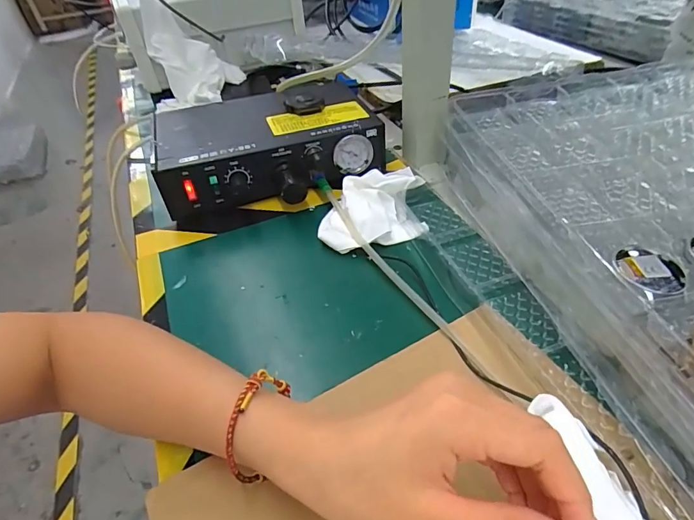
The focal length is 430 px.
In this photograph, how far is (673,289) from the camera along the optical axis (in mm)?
248

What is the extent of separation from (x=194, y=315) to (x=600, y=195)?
34.4 centimetres

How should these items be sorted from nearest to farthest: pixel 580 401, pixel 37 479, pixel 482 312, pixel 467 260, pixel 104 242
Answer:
pixel 580 401, pixel 482 312, pixel 467 260, pixel 37 479, pixel 104 242

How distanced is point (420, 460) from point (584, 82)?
1.554ft

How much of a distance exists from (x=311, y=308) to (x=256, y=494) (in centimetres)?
14.7

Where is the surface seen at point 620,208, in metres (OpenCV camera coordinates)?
(0.209, -0.039, 0.314)

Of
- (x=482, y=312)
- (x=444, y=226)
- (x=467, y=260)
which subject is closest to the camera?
(x=482, y=312)

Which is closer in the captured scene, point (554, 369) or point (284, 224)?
point (554, 369)

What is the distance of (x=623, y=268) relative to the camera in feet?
0.86

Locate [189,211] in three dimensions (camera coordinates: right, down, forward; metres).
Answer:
(-0.160, -0.049, 0.451)

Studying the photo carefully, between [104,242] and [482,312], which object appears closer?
[482,312]

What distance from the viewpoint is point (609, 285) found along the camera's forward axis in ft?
0.85

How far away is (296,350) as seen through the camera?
0.33 metres

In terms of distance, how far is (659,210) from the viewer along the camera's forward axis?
0.31 metres

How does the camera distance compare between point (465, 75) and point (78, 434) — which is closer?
point (465, 75)

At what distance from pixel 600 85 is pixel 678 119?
92mm

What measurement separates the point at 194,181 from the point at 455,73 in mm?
360

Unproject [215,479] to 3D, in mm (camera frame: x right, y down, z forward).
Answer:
(-76, 128, 257)

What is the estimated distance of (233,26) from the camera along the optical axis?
27.75 inches

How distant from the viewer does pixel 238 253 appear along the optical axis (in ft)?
1.39

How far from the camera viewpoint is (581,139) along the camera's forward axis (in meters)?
0.39

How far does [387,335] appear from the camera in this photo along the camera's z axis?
1.079 ft

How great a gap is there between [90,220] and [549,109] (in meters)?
1.90
